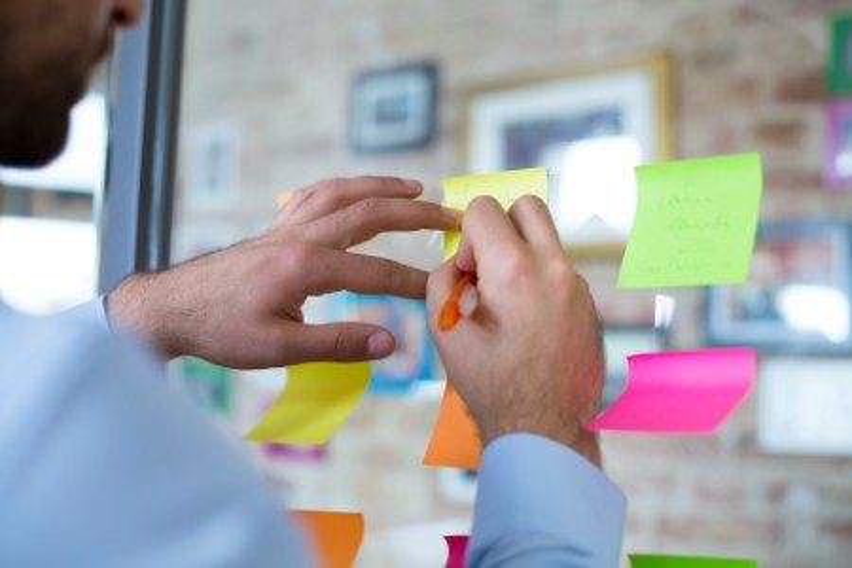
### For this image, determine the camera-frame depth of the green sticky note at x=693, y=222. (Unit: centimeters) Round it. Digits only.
73

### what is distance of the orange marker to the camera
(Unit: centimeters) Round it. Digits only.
72

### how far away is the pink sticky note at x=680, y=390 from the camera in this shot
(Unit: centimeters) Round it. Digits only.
72

